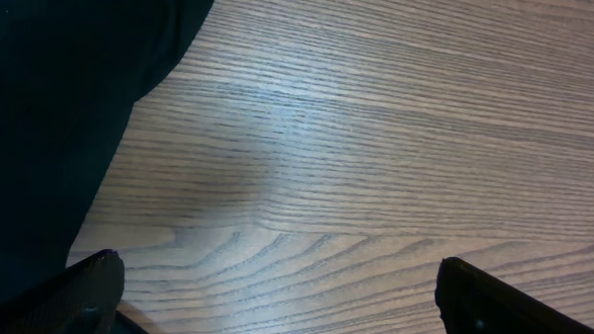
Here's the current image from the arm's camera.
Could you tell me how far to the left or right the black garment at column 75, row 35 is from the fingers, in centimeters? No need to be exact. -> 10 centimeters to the left.
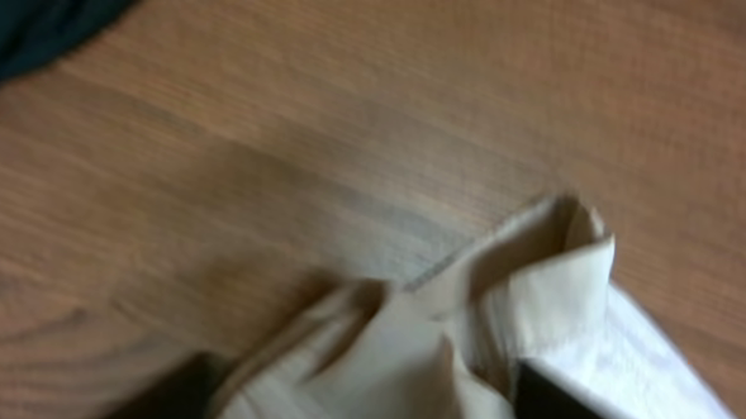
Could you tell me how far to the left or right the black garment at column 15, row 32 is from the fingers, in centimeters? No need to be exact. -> 14 centimeters to the left.
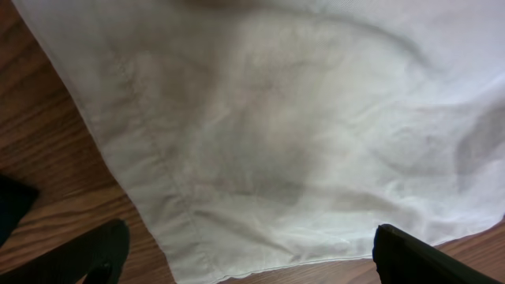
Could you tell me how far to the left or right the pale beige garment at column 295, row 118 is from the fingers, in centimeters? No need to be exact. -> 3 centimeters to the right.
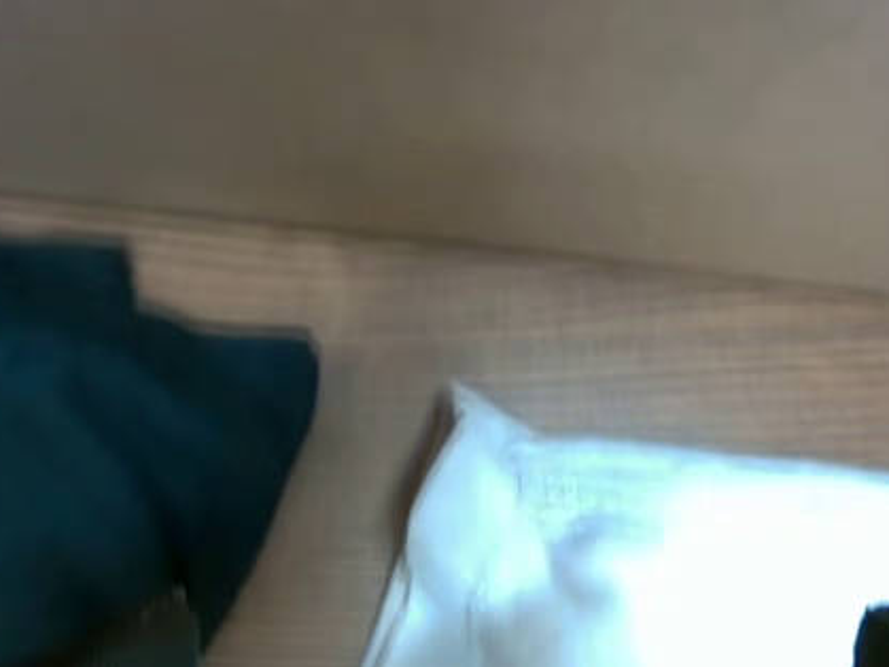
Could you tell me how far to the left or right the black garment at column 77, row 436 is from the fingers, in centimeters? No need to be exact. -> 14 centimeters to the left.
